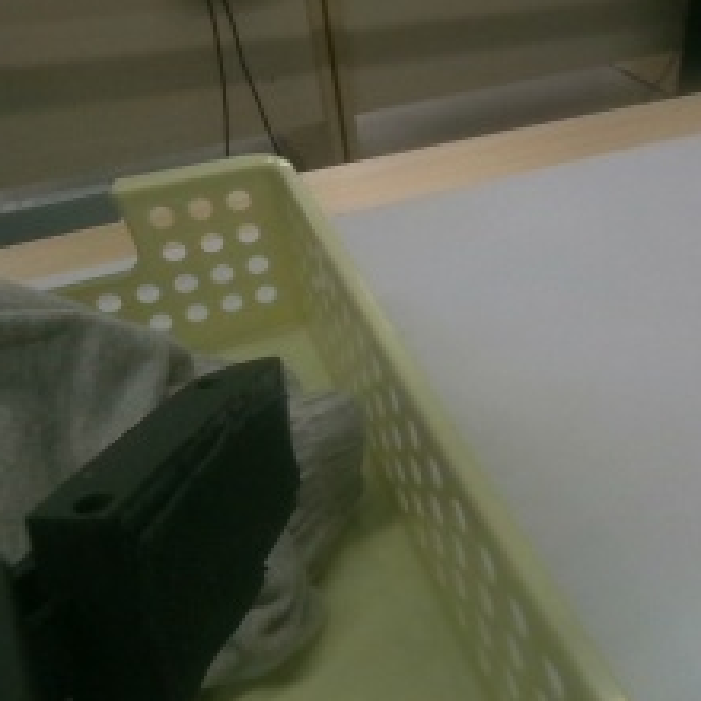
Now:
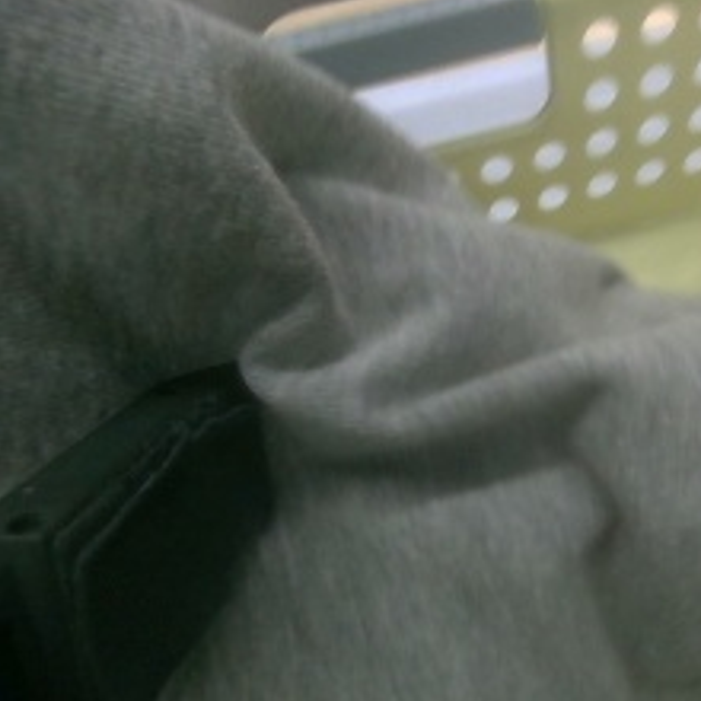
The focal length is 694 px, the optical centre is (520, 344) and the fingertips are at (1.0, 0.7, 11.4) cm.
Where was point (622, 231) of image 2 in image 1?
[229, 344]
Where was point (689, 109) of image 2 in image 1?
[244, 261]
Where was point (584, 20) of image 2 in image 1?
[147, 207]
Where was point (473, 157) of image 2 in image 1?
[88, 293]
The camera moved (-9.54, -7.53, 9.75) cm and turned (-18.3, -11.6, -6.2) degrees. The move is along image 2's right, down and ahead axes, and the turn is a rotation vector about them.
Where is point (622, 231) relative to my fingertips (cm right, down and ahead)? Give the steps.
In image 1: (229, 344)
Lens distortion: small
Corrected for the turn = (229, 344) rotated by (18.3, 11.6, 6.2) degrees = (386, 97)
Shift in x = 386 − 622 = -236 px
Pixels from centre = 386 − 520 = -134 px
Depth = (focal length × move right − pixels from centre × move ahead) ÷ shift = (694 × (-9.54) − (-134) × 9.75) ÷ (-236) = (-6620.76 − (-1306.5)) ÷ (-236) = -5314.26 ÷ (-236) = 22.5 cm
Right of the camera = (x − centre x) × depth ÷ focal length = (622 − 520) × 22.5 ÷ 694 = 3.3 cm
Down from the camera = (y − centre y) × depth ÷ focal length = (231 − 344) × 22.5 ÷ 694 = -3.7 cm
From the fingertips = (right, down, depth) − fingertips = (3.3, -3.7, 22.5) − (1.0, 0.7, 11.4) = (2.3, -4.4, 11.1) cm
Is that point where the fingertips would close? no
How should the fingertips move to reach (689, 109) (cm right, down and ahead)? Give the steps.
In image 1: (244, 261)
Lens distortion: small
Corrected for the turn = (244, 261) rotated by (18.3, 11.6, 6.2) degrees = (402, 7)
Shift in x = 402 − 689 = -287 px
Pixels from centre = 402 − 520 = -118 px
Depth = (focal length × move right − pixels from centre × move ahead) ÷ shift = (694 × (-9.54) − (-118) × 9.75) ÷ (-287) = (-6620.76 − (-1150.5)) ÷ (-287) = -5470.26 ÷ (-287) = 19.1 cm
Right of the camera = (x − centre x) × depth ÷ focal length = (689 − 520) × 19.1 ÷ 694 = 4.7 cm
Down from the camera = (y − centre y) × depth ÷ focal length = (109 − 344) × 19.1 ÷ 694 = -6.5 cm
From the fingertips = (right, down, depth) − fingertips = (4.7, -6.5, 19.1) − (1.0, 0.7, 11.4) = (3.7, -7.2, 7.7) cm
Is that point where the fingertips would close? no
